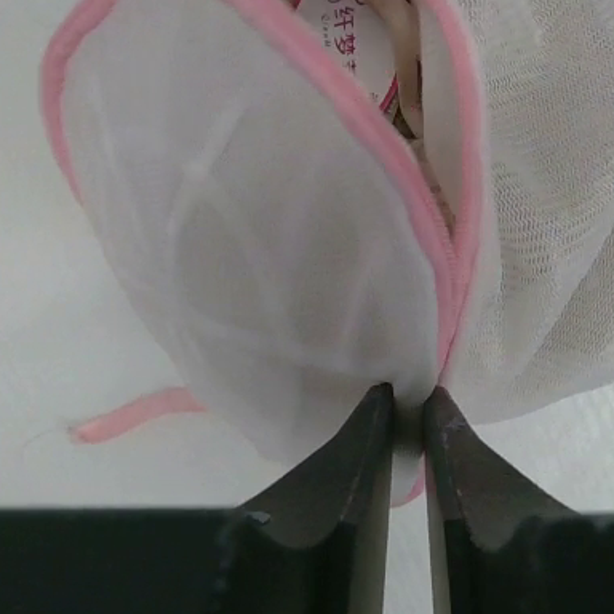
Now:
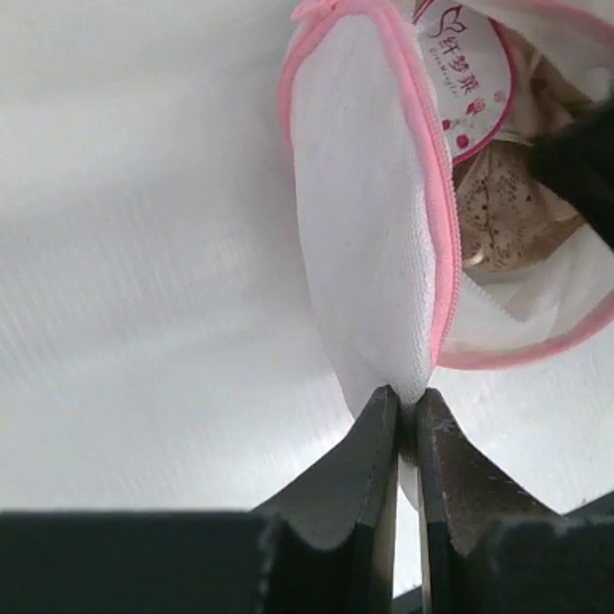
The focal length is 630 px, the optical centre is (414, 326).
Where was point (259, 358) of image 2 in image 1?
[238, 464]
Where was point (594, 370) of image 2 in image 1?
out of view
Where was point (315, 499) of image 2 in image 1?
on the gripper
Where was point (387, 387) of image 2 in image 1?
on the gripper
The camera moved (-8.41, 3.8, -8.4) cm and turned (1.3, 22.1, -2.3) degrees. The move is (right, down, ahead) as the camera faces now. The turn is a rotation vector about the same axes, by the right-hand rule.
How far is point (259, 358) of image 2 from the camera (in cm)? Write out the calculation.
In image 1: (238, 464)
Lens distortion: small
With the camera's turn undone = (238, 464) rotated by (-1.3, -22.1, 2.3) degrees = (-83, 497)
Parallax in x = -83 - 259 = -342 px
Pixels from centre = -83 - 414 = -497 px
Depth = (focal length * move right - pixels from centre * move ahead) / parallax = (630 * (-8.41) - (-497) * (-8.4)) / (-342) = (-5298.3 - 4174.8) / (-342) = -9473.1 / (-342) = 27.7 cm
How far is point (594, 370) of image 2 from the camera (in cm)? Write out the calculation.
In image 1: out of view, so can't triangulate
Estimated depth ~ 33.3 cm
